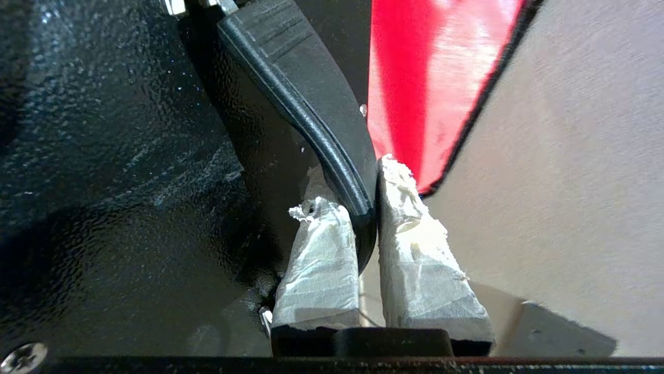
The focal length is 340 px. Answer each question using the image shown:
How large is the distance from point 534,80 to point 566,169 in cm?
8.3

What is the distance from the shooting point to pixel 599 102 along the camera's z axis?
0.240 m

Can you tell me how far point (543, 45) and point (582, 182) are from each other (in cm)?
12.1

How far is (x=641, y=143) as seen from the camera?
0.789 ft

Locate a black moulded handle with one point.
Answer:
[311, 104]

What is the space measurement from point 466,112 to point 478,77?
34 millimetres

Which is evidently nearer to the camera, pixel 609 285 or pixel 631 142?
pixel 631 142

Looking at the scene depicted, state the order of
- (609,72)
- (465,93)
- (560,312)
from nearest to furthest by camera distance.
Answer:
(609,72) → (465,93) → (560,312)

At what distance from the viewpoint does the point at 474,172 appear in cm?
33.3

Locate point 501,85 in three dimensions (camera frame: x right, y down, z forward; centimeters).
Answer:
(14.1, -8.6, 27.3)

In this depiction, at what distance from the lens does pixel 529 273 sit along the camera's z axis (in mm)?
364

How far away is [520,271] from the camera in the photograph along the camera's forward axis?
36.9 cm

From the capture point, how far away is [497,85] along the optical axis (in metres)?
0.274

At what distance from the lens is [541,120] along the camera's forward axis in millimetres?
270

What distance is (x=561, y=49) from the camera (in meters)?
0.236

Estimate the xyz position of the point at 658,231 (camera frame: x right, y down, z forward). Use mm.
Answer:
(266, 34, 267)

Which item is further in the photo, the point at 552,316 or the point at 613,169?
the point at 552,316

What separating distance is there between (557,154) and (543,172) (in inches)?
0.84
